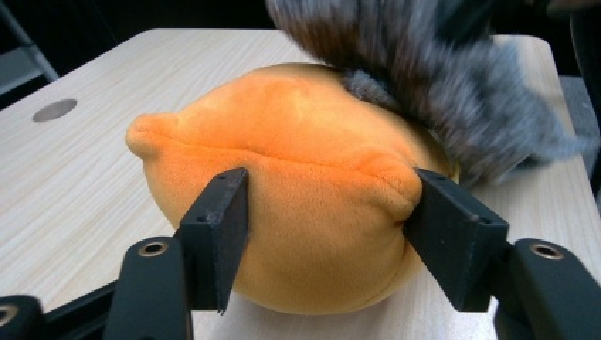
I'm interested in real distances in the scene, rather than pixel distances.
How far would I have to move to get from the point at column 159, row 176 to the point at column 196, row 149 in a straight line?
Roughly 1.6 centimeters.
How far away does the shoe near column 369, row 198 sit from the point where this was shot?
I can't find the shoe in this picture.
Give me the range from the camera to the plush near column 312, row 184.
Close to 8.6 centimeters.
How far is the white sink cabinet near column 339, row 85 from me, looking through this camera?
I'd need a view that shows the white sink cabinet, and this one doesn't.
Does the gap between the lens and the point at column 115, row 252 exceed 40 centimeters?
no
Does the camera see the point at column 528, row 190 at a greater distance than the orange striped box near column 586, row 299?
This image doesn't seem to have an orange striped box in it.
